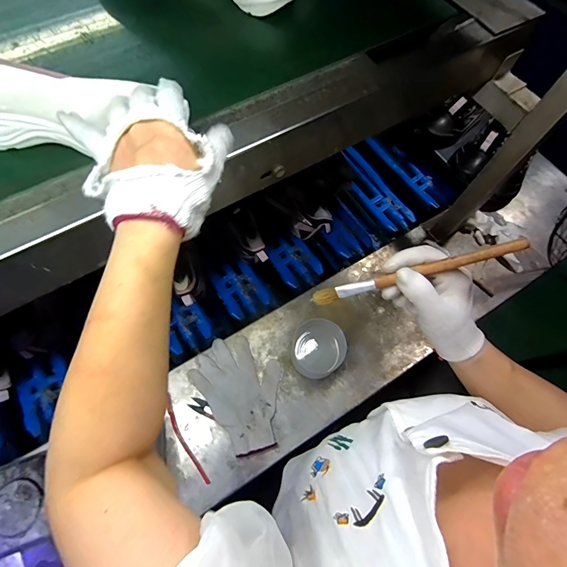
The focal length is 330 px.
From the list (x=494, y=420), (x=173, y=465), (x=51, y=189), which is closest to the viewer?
(x=494, y=420)

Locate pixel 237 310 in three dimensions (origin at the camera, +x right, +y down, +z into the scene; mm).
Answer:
(-99, 59, 719)

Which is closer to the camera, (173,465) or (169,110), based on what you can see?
(169,110)

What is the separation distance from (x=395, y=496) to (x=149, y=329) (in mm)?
212

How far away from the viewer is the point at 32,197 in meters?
0.32

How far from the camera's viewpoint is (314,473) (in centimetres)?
30.3

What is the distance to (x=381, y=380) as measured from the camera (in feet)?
2.07

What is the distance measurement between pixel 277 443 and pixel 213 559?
1.494ft

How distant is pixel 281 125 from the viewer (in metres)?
0.36

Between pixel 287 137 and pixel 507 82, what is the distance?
40.4cm

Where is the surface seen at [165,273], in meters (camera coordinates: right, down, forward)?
(-0.096, -0.008, 0.271)

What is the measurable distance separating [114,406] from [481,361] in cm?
33.2

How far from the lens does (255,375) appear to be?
0.63 meters

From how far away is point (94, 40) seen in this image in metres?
0.41

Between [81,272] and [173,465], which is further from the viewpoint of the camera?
[173,465]

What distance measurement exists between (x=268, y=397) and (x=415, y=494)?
418 millimetres

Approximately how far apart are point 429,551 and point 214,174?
307 millimetres

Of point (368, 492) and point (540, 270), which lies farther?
point (540, 270)

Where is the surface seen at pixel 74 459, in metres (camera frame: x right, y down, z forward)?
(-0.141, 0.119, 0.225)

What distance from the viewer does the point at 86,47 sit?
1.334 feet

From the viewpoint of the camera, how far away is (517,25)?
444 mm

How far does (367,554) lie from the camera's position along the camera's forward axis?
195mm

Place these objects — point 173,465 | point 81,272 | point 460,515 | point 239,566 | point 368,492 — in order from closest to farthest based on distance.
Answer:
point 239,566
point 460,515
point 368,492
point 81,272
point 173,465
